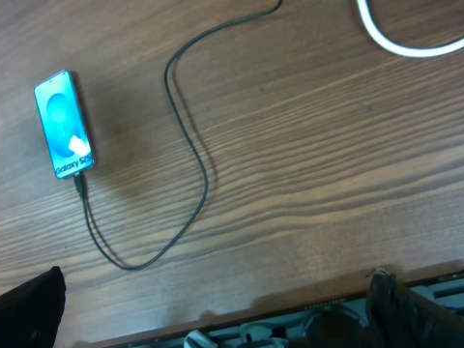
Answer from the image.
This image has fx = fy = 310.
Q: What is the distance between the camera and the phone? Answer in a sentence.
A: Its depth is about 0.440 m.
